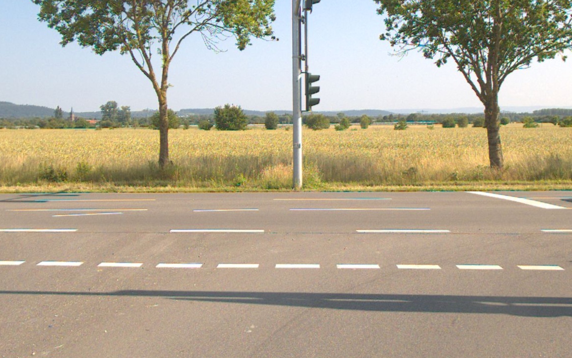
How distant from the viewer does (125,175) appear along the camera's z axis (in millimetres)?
33197

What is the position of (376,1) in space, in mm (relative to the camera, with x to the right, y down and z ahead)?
(3991, -7456, 34745)

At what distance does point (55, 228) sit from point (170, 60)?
2067 cm

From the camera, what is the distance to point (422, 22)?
37.0m

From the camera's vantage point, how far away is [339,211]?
53.4ft

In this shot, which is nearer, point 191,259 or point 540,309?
point 540,309

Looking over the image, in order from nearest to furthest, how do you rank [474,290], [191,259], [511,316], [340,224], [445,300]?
[511,316]
[445,300]
[474,290]
[191,259]
[340,224]

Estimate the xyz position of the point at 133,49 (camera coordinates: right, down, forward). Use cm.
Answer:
(-657, -531, 3417)

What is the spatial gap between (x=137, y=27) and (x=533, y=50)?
60.6 feet

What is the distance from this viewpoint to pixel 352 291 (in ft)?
25.2

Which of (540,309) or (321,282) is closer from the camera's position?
(540,309)

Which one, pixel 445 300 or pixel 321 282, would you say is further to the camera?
pixel 321 282

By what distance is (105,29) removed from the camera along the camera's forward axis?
118 feet

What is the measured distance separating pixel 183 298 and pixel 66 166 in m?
26.7

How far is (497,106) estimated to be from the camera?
33154 mm

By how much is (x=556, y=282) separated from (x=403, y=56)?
26380 millimetres

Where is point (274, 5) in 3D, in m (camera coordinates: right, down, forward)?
(-0.49, -7.27, 34.84)

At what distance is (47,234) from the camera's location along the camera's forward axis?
40.5 feet

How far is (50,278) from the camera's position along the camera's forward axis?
8.43 m

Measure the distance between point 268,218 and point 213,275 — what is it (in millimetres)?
6221

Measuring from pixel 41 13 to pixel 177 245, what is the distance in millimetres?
23608

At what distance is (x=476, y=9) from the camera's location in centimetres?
3335

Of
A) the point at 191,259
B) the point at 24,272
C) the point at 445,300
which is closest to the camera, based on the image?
the point at 445,300
